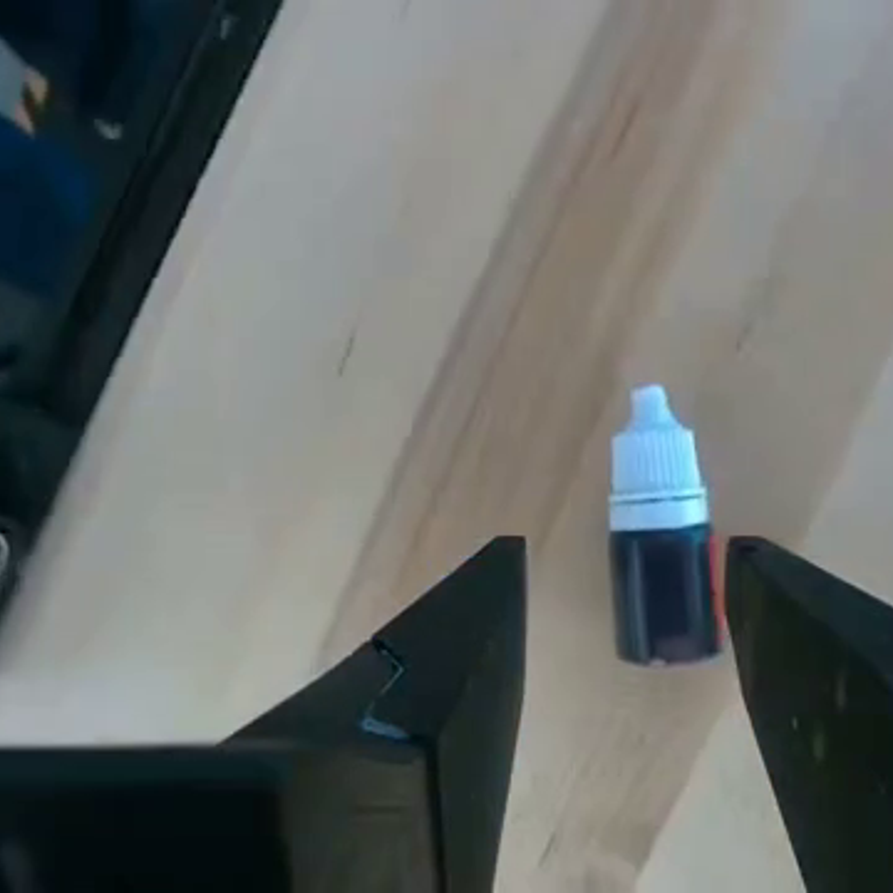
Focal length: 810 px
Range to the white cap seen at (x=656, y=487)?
The camera is 128 mm from the white cap seen at (x=656, y=487).
